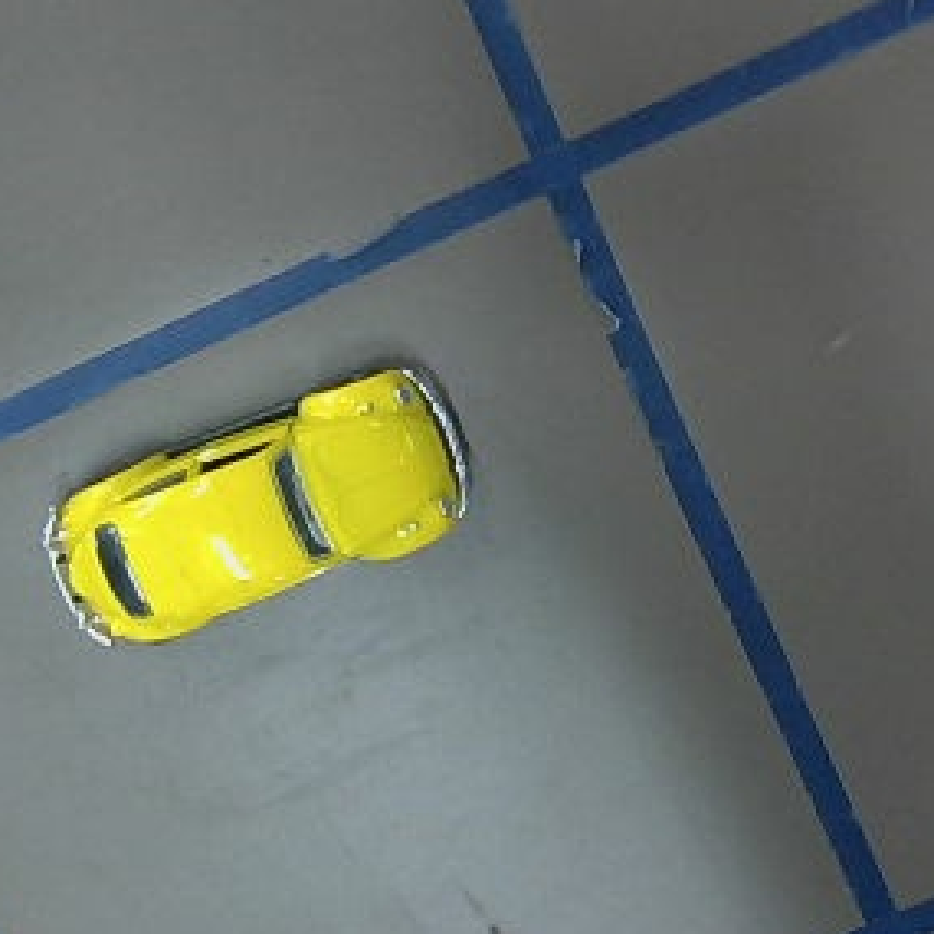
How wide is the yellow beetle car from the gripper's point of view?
44mm wide.
